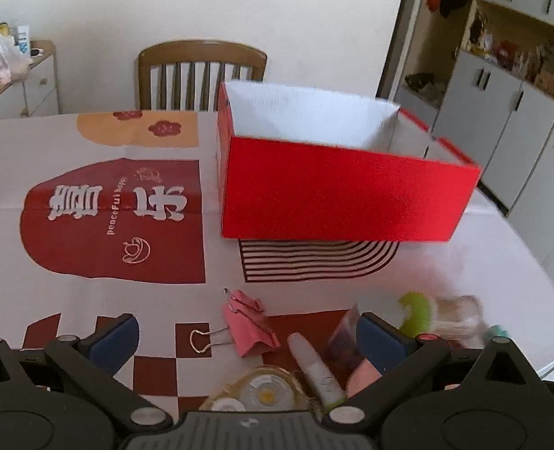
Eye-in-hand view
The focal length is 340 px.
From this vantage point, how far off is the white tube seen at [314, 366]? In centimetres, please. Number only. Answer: 24
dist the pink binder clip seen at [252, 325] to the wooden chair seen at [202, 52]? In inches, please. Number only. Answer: 42
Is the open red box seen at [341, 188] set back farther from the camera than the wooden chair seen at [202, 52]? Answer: No
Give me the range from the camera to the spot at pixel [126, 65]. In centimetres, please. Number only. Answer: 103
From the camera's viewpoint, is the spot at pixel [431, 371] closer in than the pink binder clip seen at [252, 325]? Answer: Yes
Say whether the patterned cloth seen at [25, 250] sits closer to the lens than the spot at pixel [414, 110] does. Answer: Yes
